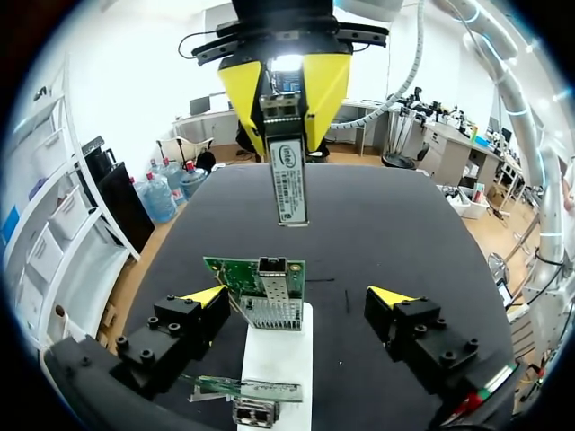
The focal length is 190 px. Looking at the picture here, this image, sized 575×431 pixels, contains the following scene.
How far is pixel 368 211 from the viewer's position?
372mm

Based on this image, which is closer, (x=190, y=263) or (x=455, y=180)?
(x=190, y=263)

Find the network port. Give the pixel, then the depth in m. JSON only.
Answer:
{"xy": [273, 268], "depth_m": 0.108}

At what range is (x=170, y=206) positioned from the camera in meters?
1.47

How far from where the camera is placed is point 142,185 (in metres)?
1.29

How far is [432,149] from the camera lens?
1414 millimetres

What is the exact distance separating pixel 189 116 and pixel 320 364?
281.3 cm

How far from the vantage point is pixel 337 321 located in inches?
8.35

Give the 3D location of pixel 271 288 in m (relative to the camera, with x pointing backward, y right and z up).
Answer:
(-0.114, -0.016, -0.044)

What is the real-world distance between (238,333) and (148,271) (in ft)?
0.70

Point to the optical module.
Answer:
(289, 184)

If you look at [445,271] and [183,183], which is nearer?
[445,271]

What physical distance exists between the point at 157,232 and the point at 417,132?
285.1 cm

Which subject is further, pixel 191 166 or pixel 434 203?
pixel 191 166

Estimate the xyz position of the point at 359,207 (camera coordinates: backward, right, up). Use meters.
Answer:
(-0.382, 0.133, 0.025)

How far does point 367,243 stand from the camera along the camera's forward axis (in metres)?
0.31

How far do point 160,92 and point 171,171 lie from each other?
1.27 meters

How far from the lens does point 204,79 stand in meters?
2.07

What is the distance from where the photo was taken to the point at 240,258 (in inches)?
11.50
